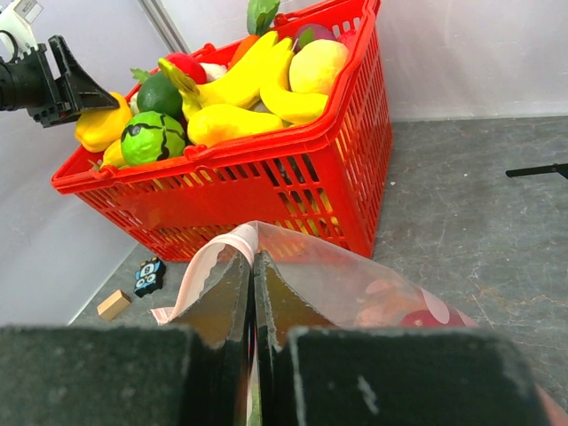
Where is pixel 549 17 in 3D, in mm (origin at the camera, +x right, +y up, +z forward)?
(328, 243, 498)

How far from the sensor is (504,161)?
53.1 centimetres

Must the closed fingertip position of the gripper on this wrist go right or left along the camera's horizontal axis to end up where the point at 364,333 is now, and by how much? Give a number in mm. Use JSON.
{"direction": "right", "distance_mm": 19}

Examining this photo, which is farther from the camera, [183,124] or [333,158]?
[183,124]

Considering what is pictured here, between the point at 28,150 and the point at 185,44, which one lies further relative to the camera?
the point at 185,44

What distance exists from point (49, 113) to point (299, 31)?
357 mm

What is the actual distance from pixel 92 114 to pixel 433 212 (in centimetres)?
49.7

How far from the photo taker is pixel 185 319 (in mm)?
81

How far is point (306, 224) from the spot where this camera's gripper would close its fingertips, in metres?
0.312

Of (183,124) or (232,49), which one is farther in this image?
(232,49)

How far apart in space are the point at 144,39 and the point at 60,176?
42.3 cm

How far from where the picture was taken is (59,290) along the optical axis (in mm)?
738

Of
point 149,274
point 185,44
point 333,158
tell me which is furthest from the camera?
point 185,44

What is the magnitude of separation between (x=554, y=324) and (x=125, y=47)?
845 mm

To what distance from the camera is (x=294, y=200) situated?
42.4 centimetres

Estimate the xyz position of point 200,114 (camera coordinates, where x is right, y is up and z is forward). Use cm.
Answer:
(-10.2, 11.9, 45.7)

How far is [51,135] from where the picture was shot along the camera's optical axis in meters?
0.694

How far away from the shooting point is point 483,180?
52.4cm

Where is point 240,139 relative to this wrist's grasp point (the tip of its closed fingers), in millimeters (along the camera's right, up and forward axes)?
(-30, 87, 214)

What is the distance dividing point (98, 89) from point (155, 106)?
11.5 cm

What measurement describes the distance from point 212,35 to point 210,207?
1.593 ft

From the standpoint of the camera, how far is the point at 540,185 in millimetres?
485

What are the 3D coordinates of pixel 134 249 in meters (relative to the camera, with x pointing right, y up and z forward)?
(-0.304, -0.075, 0.756)

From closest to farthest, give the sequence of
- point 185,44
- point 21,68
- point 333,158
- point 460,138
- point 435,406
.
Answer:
1. point 435,406
2. point 333,158
3. point 21,68
4. point 460,138
5. point 185,44

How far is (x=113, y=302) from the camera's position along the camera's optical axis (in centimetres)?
63.7

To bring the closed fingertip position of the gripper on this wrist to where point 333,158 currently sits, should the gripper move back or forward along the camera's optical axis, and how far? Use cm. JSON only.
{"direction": "forward", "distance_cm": 21.5}

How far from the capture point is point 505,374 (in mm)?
33
